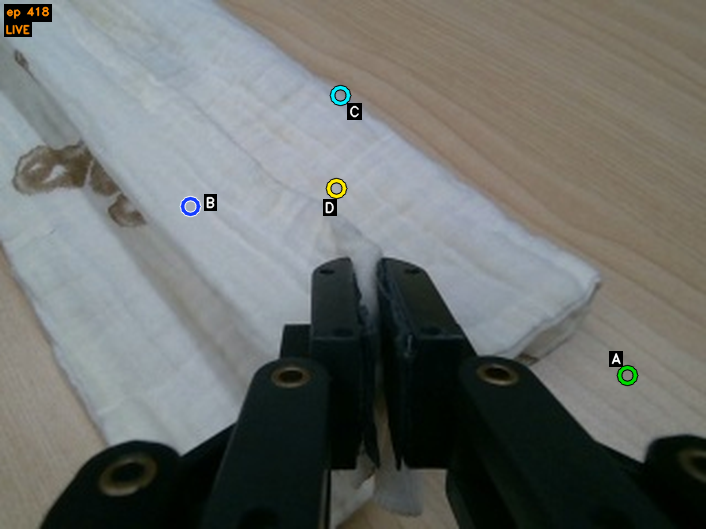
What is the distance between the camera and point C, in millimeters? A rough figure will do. 195 mm
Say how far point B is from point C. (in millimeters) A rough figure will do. 80 mm
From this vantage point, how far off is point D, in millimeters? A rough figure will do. 171 mm
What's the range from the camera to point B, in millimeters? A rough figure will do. 155 mm
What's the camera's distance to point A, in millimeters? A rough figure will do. 144 mm
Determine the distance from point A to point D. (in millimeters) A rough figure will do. 108 mm
